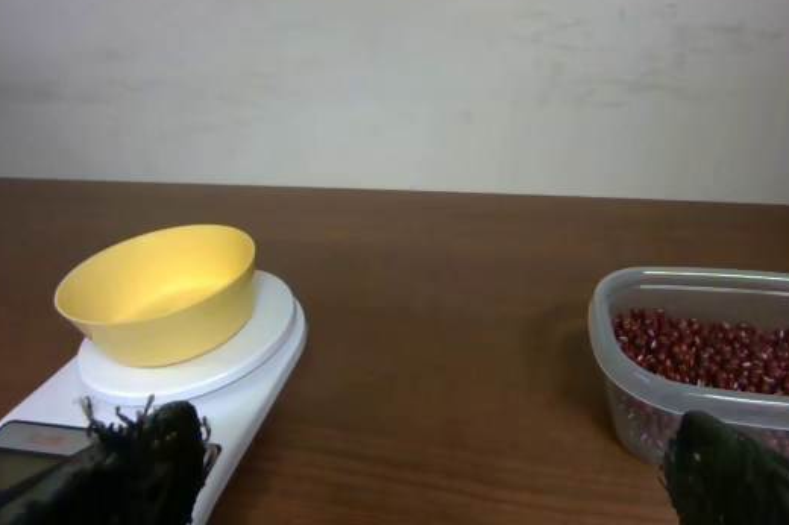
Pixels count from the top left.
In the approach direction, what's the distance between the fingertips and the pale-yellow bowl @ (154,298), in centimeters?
24.1 cm
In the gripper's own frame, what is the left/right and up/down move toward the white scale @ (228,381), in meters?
0.134 m to the left; 0.129 m down
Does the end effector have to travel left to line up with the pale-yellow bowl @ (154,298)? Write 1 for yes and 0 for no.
1
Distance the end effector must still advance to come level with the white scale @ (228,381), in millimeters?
171 mm
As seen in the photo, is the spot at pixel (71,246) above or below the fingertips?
above
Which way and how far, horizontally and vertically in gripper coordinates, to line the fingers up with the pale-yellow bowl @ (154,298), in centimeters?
21.4 cm to the left; 11.1 cm down
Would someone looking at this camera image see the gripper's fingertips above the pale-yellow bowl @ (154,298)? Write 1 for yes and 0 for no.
0
